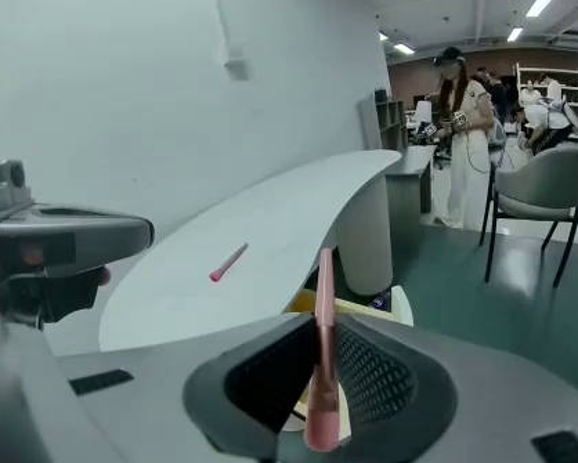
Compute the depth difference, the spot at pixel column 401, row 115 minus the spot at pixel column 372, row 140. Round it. about 26 centimetres
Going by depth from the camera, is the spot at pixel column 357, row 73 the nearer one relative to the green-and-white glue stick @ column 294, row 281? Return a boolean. I can't tell, because I don't see any green-and-white glue stick.
